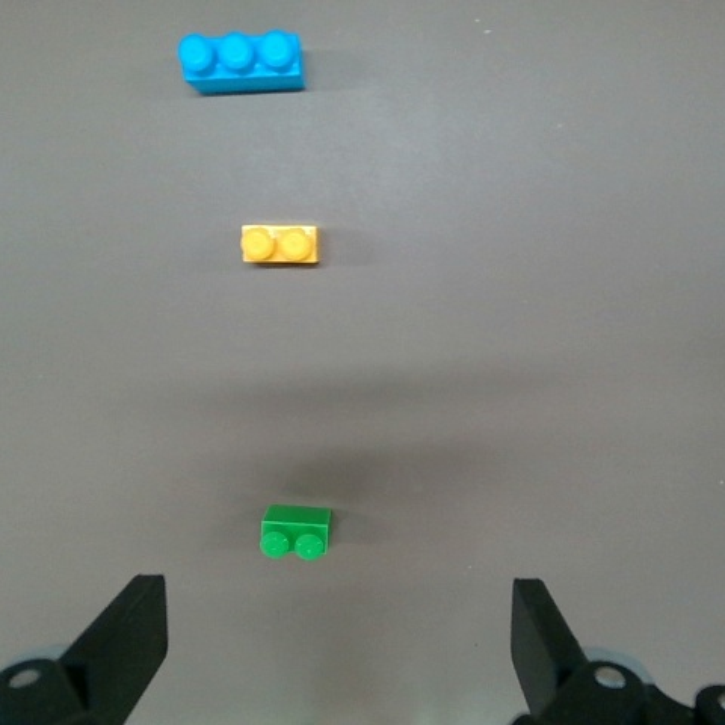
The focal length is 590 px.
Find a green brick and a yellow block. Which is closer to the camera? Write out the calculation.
Green brick: pixel (299, 529), depth ≈ 54.7 cm
Yellow block: pixel (265, 242), depth ≈ 49.0 cm
Comparison: 49.0 < 54.7
Closer to the camera: yellow block
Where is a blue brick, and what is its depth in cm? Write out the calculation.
Location: (231, 64)
Endpoints: (182, 65), (301, 59)
Size in the image = √((301 − 182)² + (65 − 59)²) = 119 px
Actual size ≈ 9.3 cm
Depth = focal length × actual size ÷ size in the image = 590 × 9.3 ÷ 119 = 46.1 cm
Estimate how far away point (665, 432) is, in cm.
57.6
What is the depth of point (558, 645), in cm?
11.8
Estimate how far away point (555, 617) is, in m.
0.132
